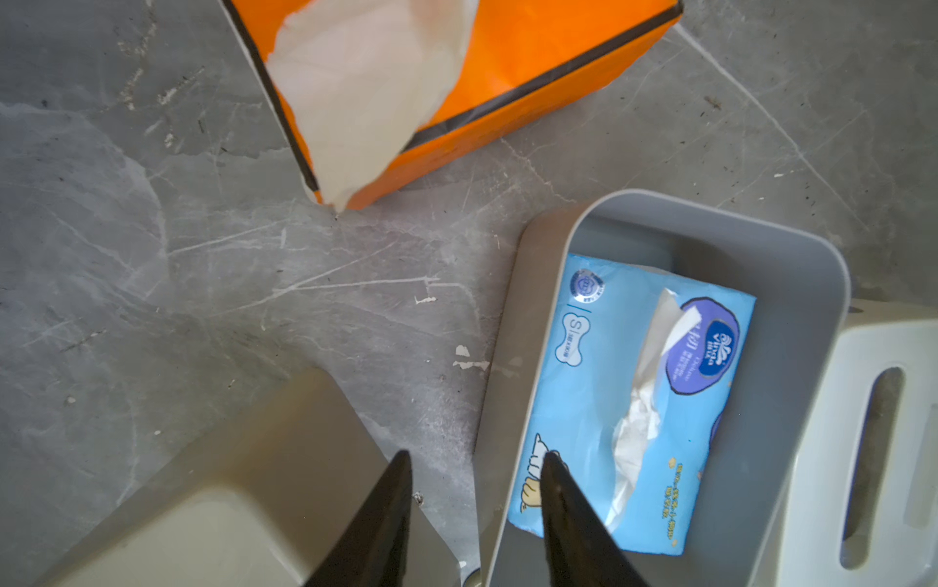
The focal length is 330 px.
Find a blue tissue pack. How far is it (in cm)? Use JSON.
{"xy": [607, 300], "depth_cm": 15.1}
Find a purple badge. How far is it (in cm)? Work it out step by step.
Pixel: (701, 353)
Edge pixels: (689, 394), (716, 302)
Apparent span = sqrt((716 - 689)^2 + (394 - 302)^2) = 96 px
Actual span: about 4.4 cm
Depth = focal length * actual span / apparent span = 330 * 4.4 / 96 = 15.1 cm
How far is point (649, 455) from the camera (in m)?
0.16
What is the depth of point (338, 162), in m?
0.08
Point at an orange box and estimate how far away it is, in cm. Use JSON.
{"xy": [548, 50], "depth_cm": 11.6}
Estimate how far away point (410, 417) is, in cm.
21.5
